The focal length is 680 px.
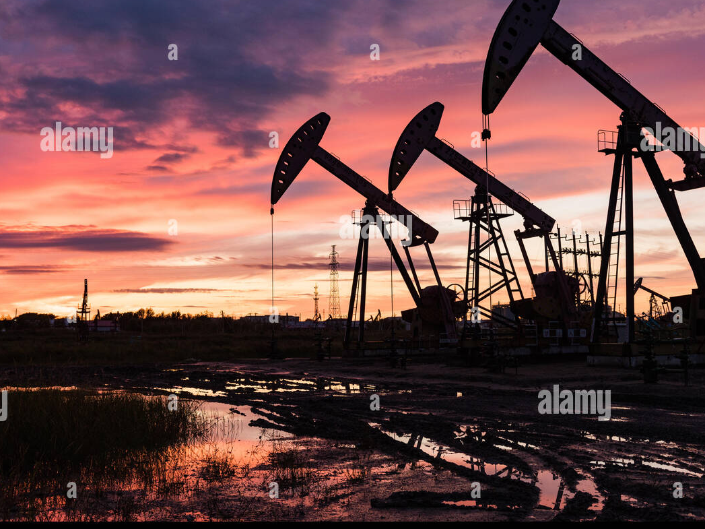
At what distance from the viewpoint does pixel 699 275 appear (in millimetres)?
22048

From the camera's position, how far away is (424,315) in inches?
1360

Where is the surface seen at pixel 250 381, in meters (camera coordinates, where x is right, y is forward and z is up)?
(-3.29, 22.16, -3.75)

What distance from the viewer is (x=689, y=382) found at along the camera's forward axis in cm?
1593

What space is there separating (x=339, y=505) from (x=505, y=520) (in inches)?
58.5

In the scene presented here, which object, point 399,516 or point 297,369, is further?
point 297,369

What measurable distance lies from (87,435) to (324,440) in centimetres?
320

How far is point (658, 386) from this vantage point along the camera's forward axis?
1509cm

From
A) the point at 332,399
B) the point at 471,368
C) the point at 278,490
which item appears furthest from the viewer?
the point at 471,368

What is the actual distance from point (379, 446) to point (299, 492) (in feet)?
8.97

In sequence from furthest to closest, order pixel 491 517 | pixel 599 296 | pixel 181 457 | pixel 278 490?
pixel 599 296 > pixel 181 457 > pixel 278 490 > pixel 491 517

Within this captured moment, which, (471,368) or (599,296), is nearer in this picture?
(599,296)

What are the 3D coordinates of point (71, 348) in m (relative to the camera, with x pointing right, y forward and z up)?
(-17.10, 42.25, -5.08)

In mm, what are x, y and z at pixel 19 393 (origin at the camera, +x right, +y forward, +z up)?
(-6727, 14072, -2598)

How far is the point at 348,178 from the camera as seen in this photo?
3198cm

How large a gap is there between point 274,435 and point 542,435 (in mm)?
4016

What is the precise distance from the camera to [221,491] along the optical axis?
6.69 meters

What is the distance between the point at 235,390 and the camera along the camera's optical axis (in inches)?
747

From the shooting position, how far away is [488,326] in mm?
36517

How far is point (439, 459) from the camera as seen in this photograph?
7.96m

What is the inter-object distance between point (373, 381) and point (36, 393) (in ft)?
32.4

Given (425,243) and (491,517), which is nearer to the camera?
(491,517)
